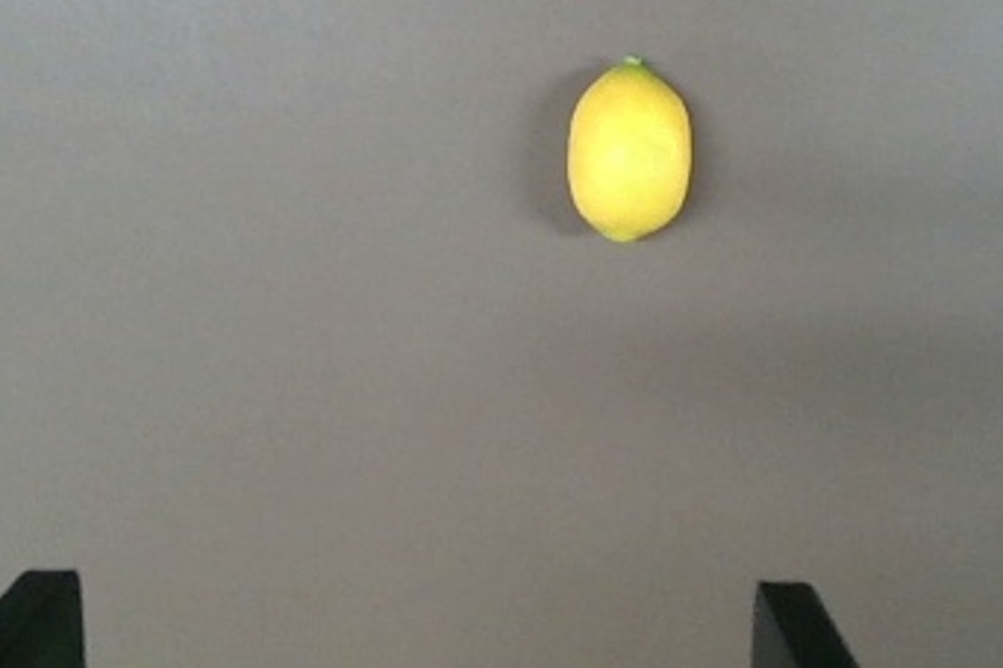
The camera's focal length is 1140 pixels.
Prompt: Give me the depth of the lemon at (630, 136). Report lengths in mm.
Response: 556mm or so.

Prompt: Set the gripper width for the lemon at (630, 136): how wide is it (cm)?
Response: About 5.9cm.

